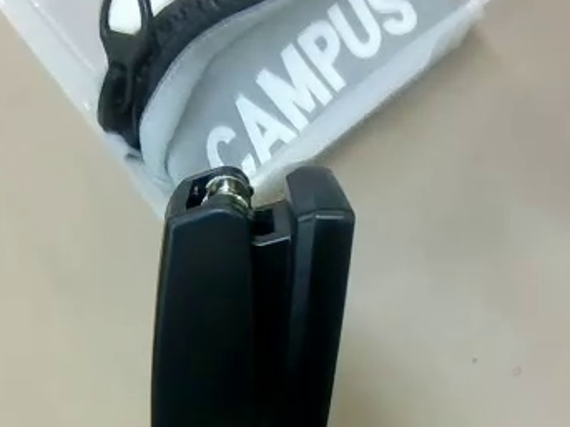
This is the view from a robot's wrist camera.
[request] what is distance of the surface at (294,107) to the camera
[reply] 300 millimeters
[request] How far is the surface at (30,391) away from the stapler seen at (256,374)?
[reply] 289 millimeters
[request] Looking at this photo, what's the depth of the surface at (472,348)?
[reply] 318 millimeters
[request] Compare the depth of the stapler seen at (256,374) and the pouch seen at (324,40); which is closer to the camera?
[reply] The stapler
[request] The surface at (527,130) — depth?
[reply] 339 millimeters
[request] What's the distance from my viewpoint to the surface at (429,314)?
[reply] 324 millimeters
